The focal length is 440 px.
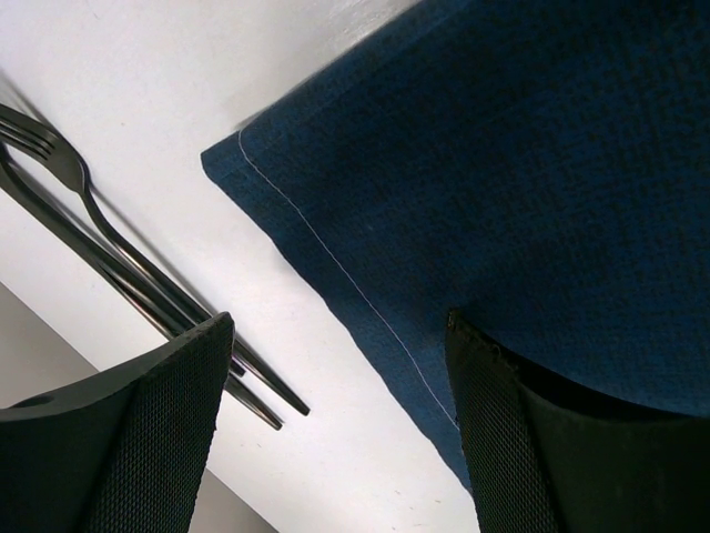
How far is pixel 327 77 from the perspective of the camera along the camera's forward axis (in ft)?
0.329

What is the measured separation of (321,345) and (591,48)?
0.490 feet

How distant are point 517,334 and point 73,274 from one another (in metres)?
0.255

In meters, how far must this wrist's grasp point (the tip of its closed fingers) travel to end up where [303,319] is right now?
0.041

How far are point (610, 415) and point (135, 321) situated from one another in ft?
0.868

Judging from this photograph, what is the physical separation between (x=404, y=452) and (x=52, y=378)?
344 millimetres

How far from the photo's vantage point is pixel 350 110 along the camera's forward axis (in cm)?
10.3

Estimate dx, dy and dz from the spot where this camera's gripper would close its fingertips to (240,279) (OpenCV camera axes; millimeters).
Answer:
(-43, -13, 38)

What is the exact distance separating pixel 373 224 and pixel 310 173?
2.2cm

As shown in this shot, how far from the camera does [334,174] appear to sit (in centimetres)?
11.6

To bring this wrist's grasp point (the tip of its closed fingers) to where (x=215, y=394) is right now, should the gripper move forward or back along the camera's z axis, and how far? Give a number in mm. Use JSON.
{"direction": "back", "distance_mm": 19}

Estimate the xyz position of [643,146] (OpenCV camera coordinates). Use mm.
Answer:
(58, -25, 86)

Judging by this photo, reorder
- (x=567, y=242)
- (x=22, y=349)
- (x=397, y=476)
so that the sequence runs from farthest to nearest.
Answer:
(x=22, y=349)
(x=397, y=476)
(x=567, y=242)

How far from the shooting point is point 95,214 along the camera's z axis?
0.625 ft

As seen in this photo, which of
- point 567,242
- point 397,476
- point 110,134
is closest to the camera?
point 567,242

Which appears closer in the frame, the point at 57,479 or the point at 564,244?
the point at 57,479

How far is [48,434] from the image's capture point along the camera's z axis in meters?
0.060

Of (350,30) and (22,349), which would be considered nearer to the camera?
(350,30)

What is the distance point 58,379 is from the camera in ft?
1.299

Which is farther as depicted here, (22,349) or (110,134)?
(22,349)

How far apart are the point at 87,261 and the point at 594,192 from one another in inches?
9.17

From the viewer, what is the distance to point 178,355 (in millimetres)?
105

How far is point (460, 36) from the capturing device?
84 millimetres

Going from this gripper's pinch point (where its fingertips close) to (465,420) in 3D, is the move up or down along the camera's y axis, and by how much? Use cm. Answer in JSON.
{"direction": "down", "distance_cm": 2.5}

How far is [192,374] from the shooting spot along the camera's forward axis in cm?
11.2

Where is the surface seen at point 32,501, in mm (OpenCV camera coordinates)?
(-45, 32, 61)

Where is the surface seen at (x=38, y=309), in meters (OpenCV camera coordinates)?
(-0.244, 0.030, 0.332)
